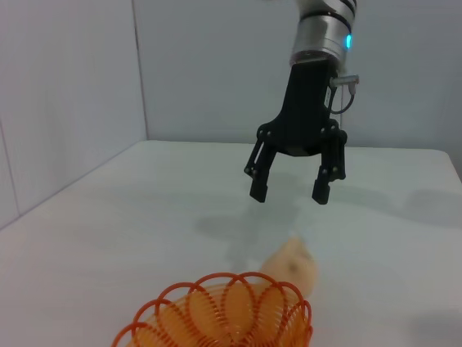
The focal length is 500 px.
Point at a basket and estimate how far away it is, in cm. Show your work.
Pixel: (246, 322)
Endpoints: (132, 322), (310, 322)
Size in the image = 310 - 132 = 178 px
Actual size ≈ 14.1 cm
Depth = focal length · actual size / size in the image = 500 · 14.1 / 178 = 39.6 cm
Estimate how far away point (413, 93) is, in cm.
85.7
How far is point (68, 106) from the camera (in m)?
0.724
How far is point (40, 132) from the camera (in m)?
0.669
